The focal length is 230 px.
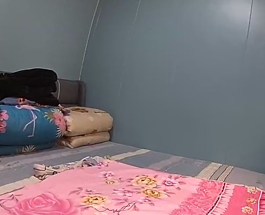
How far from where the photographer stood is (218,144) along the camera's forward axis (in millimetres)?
1826

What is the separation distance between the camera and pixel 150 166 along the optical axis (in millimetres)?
1549

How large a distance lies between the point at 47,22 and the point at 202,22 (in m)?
1.59

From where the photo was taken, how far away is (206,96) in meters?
1.93

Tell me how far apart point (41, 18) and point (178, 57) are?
1.52m

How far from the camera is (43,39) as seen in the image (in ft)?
7.73

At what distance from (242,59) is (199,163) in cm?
94.4

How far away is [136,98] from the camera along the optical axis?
7.689ft

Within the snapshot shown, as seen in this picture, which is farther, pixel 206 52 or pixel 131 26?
pixel 131 26

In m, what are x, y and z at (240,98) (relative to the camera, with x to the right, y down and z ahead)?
(0.857, -0.100, 1.757)

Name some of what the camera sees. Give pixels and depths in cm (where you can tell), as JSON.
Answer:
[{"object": "wide bed", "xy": [217, 174]}, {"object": "folded blue floral quilt", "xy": [19, 128], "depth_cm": 147.0}]

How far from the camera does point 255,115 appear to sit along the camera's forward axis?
5.475 ft

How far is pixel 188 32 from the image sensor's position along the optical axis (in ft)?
6.87

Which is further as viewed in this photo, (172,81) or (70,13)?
(70,13)

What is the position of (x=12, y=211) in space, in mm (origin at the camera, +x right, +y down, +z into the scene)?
(-462, 326, 713)

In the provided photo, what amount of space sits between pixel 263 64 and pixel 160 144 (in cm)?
115.4

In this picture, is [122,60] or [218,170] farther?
[122,60]

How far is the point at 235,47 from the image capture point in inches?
71.87
